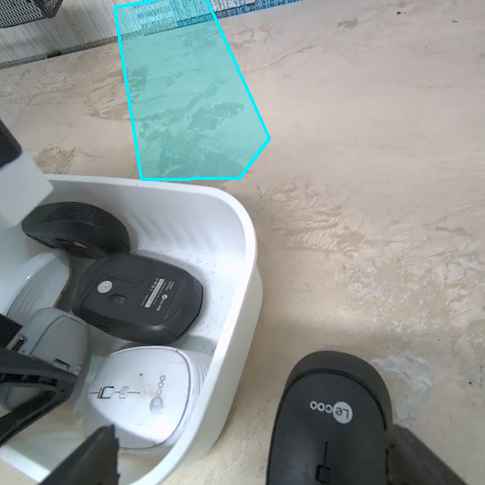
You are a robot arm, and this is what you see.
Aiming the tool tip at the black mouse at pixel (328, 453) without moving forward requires 1 inch to the right and 2 inches down.
